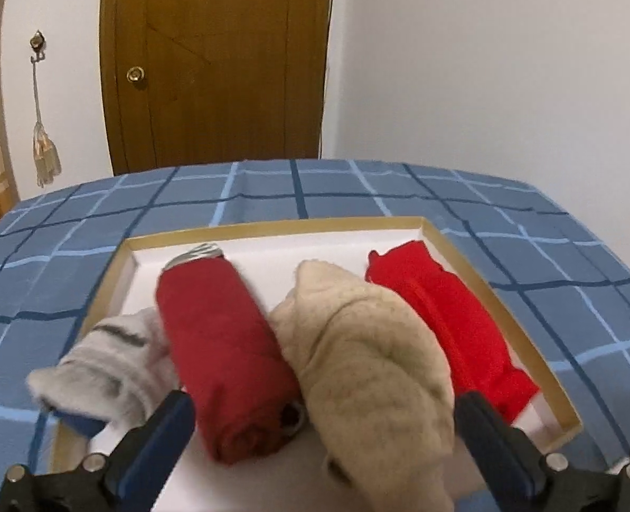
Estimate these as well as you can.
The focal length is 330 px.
Question: Tell me the distance from the camera to the spot at pixel 504,383. I need it in cm. A rough figure will do.
Answer: Approximately 15 cm.

Question: Tell me the distance from the camera to the spot at pixel 111,329. I need it in cm. A rough figure will do.
Answer: Approximately 17 cm.

Question: Tell me the distance from the camera to the spot at pixel 123,366. I need it in cm. A rough figure will do.
Answer: Approximately 15 cm.

Question: Tell me the distance from the camera to the spot at pixel 303,101. I need it in cm. A rough figure will do.
Answer: Approximately 133 cm.

Question: Tell me the distance from the camera to the spot at pixel 251,106. I need it in cm. A rough figure will do.
Answer: Approximately 124 cm.

Question: Tell me the distance from the camera to the spot at pixel 65,333. I need it in cm. A rough figure will do.
Answer: Approximately 21 cm.

Question: How far off is the spot at pixel 339,305 from whoever took this picture (cm)? A rough figure will do.
Answer: Estimated at 17 cm.

Question: what is distance between the spot at pixel 303,101 and the spot at pixel 339,305
I need it in cm. A rough figure will do.
Answer: ~137 cm

